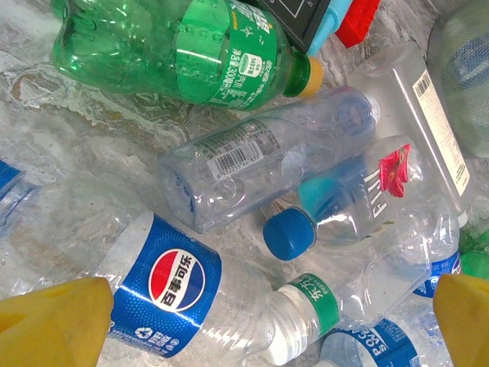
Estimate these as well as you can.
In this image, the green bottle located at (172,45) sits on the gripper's left.
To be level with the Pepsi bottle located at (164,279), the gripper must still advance 3.4 centimetres.
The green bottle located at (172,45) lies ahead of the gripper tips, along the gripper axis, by 8.6 centimetres.
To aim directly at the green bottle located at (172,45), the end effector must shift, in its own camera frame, up.
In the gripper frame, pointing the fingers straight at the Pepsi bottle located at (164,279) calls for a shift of 4.5 centimetres to the left and 2.8 centimetres down.
